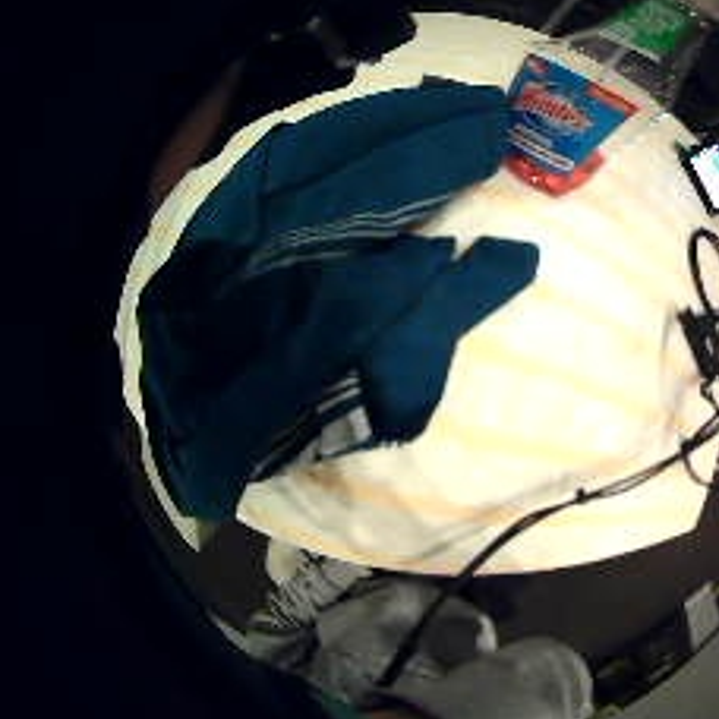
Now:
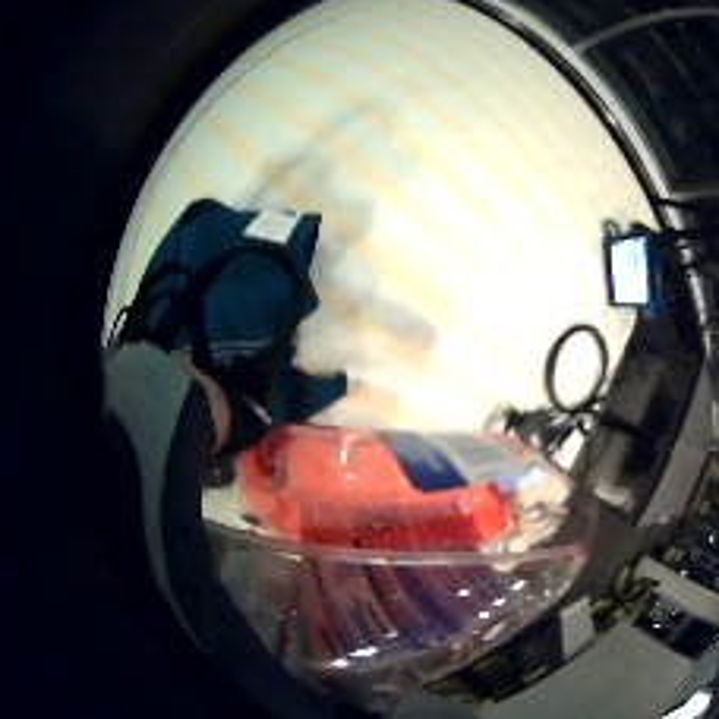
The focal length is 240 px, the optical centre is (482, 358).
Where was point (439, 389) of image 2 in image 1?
[624, 285]
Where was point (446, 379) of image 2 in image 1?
[627, 274]
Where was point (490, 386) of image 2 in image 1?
[663, 283]
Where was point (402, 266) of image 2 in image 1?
hidden
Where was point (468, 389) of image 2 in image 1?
[647, 285]
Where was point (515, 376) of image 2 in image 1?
[678, 273]
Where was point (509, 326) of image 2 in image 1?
[655, 223]
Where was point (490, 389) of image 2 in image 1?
[664, 286]
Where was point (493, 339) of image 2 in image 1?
[649, 233]
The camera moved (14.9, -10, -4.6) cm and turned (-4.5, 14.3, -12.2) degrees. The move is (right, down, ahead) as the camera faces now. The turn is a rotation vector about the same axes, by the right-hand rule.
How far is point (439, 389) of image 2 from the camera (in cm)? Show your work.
In image 1: (624, 285)
Lens distortion: too large to triangulate
Depth ≈ 27.8 cm
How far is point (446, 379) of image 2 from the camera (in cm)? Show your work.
In image 1: (627, 274)
Lens distortion: too large to triangulate
Depth ≈ 28.0 cm
